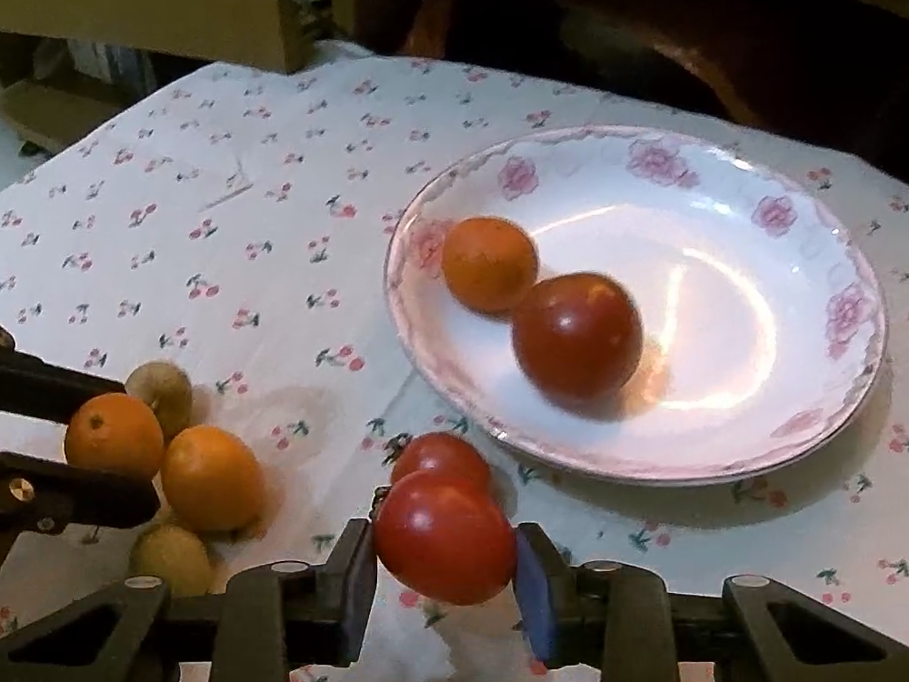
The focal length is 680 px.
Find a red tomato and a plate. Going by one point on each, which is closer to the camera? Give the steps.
Red tomato: pixel (442, 536), depth ≈ 13.3 cm
Plate: pixel (754, 295), depth ≈ 24.7 cm
Comparison: 13.3 < 24.7
Closer: red tomato
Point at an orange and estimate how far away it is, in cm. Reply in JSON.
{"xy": [209, 471], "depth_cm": 18.8}
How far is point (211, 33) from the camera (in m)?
0.423
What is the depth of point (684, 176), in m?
0.277
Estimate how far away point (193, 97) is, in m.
0.401
